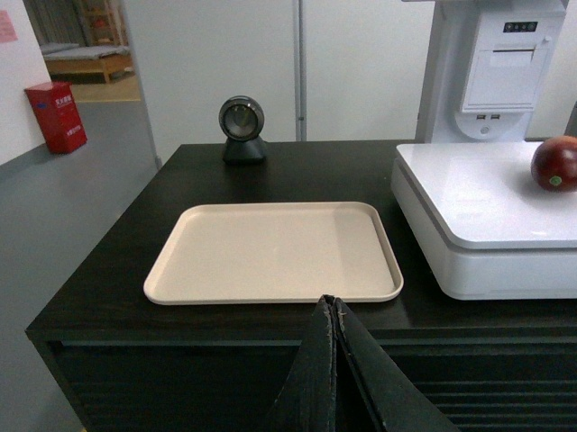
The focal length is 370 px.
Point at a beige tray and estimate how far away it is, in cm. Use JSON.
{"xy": [287, 252], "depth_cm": 48.9}
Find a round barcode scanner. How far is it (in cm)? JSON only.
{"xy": [241, 116], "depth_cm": 72.3}
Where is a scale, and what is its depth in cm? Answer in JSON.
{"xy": [493, 256], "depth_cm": 35.4}
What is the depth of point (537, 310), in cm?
38.6
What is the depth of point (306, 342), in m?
0.08
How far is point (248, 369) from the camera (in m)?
0.40
